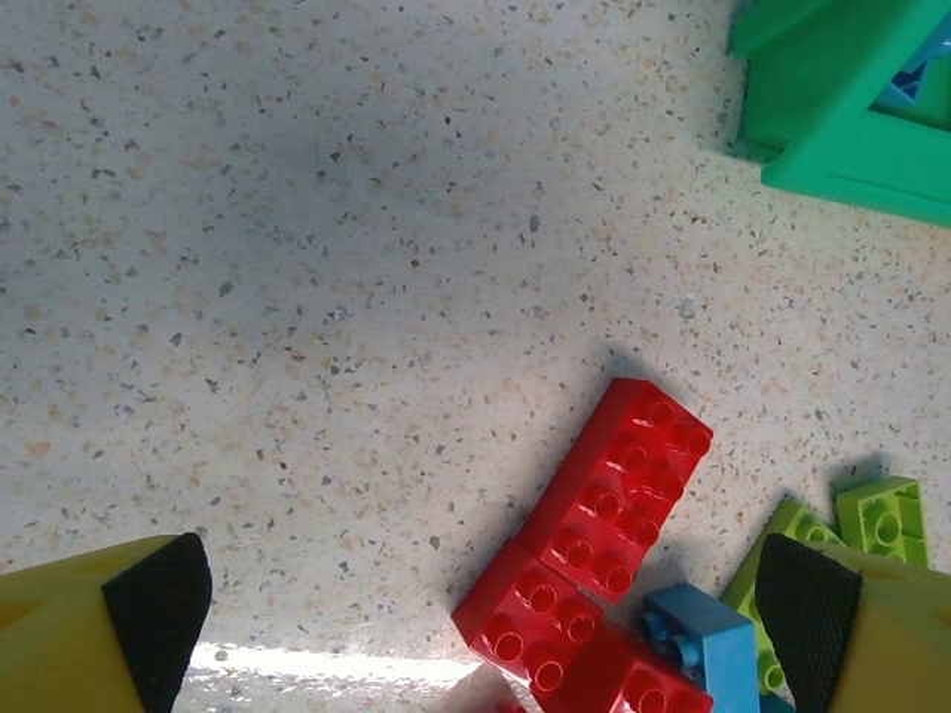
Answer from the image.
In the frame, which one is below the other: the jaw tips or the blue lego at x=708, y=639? The blue lego at x=708, y=639.
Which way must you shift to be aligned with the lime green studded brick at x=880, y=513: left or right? Right.
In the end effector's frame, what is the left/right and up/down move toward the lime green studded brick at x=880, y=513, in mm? Right: 151 millimeters, then down: 80 millimeters.
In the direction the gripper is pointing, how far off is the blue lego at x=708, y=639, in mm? 48 millimeters.
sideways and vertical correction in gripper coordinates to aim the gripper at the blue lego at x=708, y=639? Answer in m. Right: 0.067 meters, then down: 0.081 meters.
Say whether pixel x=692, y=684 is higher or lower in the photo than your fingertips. Lower.
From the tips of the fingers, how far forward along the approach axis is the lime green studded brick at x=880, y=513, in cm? 10.3 centimeters.
